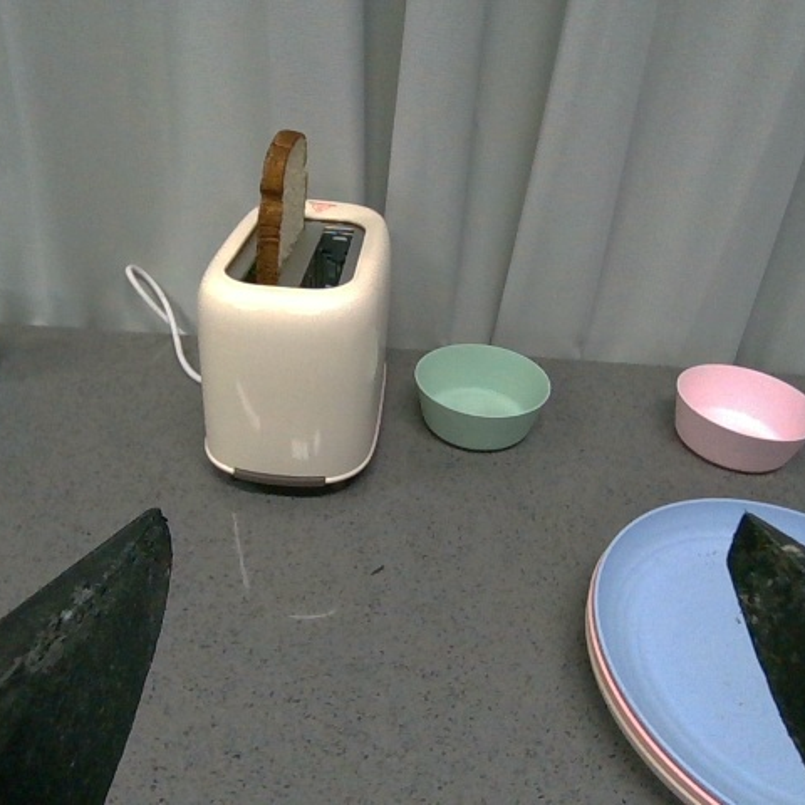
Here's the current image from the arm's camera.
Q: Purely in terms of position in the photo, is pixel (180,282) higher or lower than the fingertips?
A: higher
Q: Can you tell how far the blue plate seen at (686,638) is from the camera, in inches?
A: 16.3 inches
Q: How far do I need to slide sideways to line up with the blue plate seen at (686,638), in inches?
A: 7.0 inches to the right
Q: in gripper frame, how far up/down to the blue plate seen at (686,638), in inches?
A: 10.3 inches down
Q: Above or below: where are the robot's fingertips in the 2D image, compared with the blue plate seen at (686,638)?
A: above
